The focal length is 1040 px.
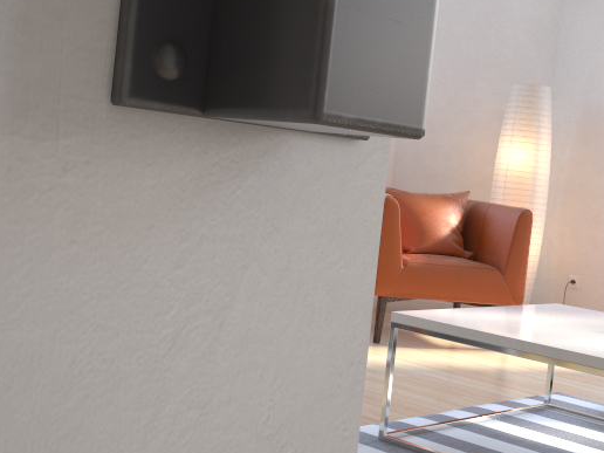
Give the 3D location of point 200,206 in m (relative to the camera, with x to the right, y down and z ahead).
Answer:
(-0.03, -0.01, 0.35)

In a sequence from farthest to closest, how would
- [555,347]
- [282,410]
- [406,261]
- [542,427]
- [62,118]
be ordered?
[406,261] > [542,427] > [555,347] > [282,410] > [62,118]

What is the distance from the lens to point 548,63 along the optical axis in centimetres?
680

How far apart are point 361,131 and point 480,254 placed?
5.71 metres

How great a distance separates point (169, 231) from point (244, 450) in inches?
3.5

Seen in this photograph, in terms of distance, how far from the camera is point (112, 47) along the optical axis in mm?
316

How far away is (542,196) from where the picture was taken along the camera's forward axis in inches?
250

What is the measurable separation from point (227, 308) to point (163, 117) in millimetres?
72

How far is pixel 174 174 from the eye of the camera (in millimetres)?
339

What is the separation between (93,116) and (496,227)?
18.5ft

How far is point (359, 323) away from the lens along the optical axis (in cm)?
42

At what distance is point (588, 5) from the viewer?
21.8ft

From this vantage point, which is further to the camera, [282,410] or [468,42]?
[468,42]

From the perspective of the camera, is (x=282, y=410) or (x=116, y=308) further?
(x=282, y=410)

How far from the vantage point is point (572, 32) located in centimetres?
671

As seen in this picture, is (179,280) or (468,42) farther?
(468,42)

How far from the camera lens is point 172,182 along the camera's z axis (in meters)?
0.34

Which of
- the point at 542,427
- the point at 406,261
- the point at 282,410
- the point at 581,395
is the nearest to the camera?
the point at 282,410

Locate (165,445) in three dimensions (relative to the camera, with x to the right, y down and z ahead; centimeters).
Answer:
(-5, 7, 35)

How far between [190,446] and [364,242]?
0.11 metres

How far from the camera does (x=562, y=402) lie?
14.5ft

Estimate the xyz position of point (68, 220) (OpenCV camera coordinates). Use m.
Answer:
(-0.07, 0.00, 0.31)

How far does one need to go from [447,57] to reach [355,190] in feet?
21.5
